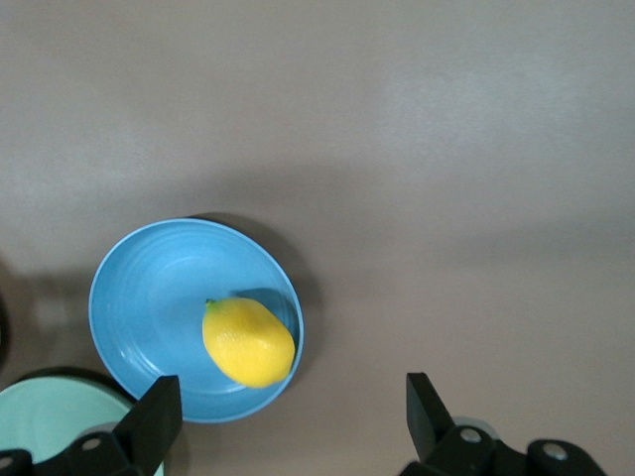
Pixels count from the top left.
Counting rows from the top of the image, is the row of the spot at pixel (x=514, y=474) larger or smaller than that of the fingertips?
The row number is larger for the spot at pixel (x=514, y=474).
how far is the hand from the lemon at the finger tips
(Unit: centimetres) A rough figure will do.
14 cm away.
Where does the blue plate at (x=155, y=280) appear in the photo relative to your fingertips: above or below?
The blue plate at (x=155, y=280) appears above the fingertips in the photo.
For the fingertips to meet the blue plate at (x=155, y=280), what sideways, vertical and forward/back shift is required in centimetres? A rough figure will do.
14 cm left, 0 cm up and 19 cm forward in the gripper frame.
